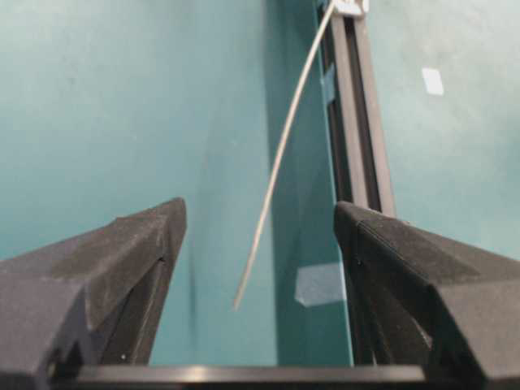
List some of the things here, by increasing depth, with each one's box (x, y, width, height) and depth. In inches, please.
- white tape piece: [295, 262, 51, 45], 9.5 in
- clear tape piece: [321, 63, 15, 42], 10.5 in
- white tape piece: [422, 67, 22, 29], 12.4 in

